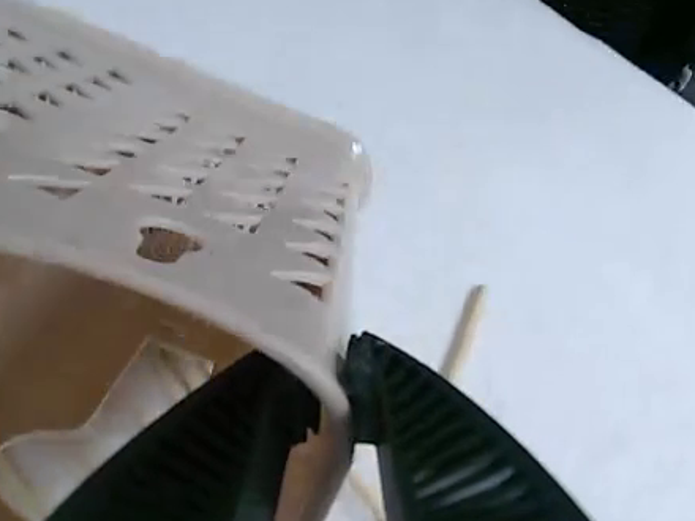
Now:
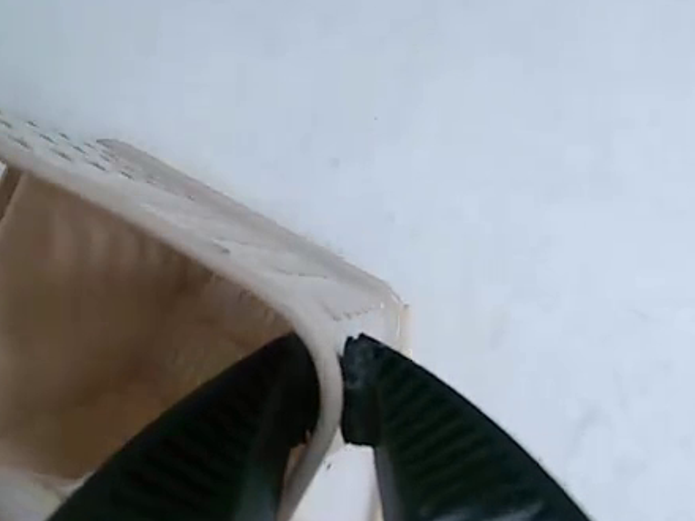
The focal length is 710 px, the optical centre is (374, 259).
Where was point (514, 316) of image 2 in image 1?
[582, 339]
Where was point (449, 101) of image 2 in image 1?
[563, 159]
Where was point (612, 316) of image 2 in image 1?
[663, 371]
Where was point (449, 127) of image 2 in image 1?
[559, 177]
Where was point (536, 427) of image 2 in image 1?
[583, 435]
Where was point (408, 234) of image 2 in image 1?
[508, 241]
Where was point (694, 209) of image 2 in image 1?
out of view
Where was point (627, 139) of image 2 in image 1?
out of view
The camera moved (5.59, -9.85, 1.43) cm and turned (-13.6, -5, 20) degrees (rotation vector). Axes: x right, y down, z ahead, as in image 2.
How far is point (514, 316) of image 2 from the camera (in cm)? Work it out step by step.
Same point in image 1: (582, 339)
Lens distortion: small
Corrected for the turn = (582, 339) rotated by (13.6, 5, -20) degrees = (639, 82)
Disparity in y = 82 - 316 = -234 px
Pixels from centre = 82 - 259 = -177 px
Depth = (focal length · move down - pixels from centre · move ahead) / disparity = (710 · (-9.85) - (-177) · 1.43) / (-234) = (-6993.5 - (-253.11)) / (-234) = -6740.39 / (-234) = 28.8 cm
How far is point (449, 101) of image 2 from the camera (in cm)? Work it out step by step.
Same point in image 1: (563, 159)
Lens distortion: small
Corrected for the turn = (563, 159) rotated by (13.6, 5, -20) degrees = (565, -103)
Disparity in y = -103 - 101 = -204 px
Pixels from centre = -103 - 259 = -362 px
Depth = (focal length · move down - pixels from centre · move ahead) / disparity = (710 · (-9.85) - (-362) · 1.43) / (-204) = (-6993.5 - (-517.66)) / (-204) = -6475.84 / (-204) = 31.7 cm
